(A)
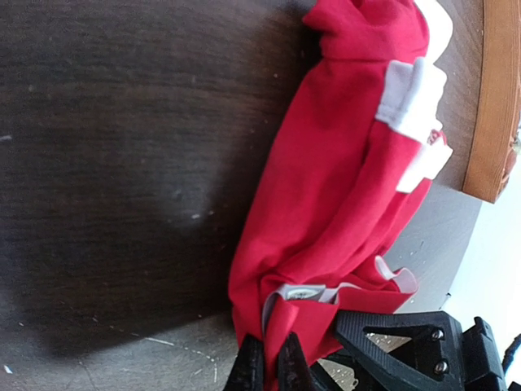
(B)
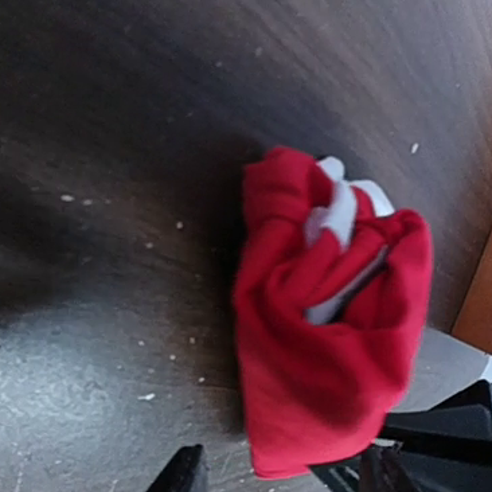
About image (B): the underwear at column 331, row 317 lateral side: right
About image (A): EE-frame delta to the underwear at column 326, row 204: 2 cm to the right; 5 cm up; 2 cm forward
